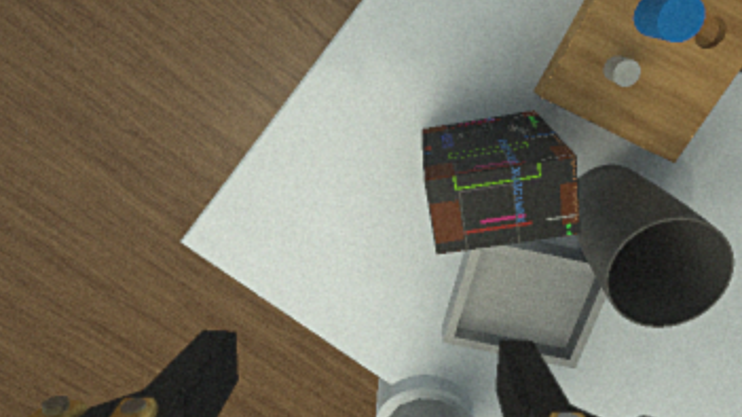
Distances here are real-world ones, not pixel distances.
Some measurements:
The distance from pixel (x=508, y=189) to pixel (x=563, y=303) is 19 cm.
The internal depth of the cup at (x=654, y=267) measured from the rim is 11 cm.
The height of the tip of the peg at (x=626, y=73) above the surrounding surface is 2 cm.
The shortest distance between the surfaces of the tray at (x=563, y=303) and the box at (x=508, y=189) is 4 cm.
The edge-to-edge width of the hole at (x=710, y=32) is 2 cm.
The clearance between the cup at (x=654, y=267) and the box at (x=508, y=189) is 2 cm.
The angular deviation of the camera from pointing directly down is 23 deg.
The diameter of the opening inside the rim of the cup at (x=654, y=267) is 7 cm.
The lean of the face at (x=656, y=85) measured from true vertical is 90 deg.
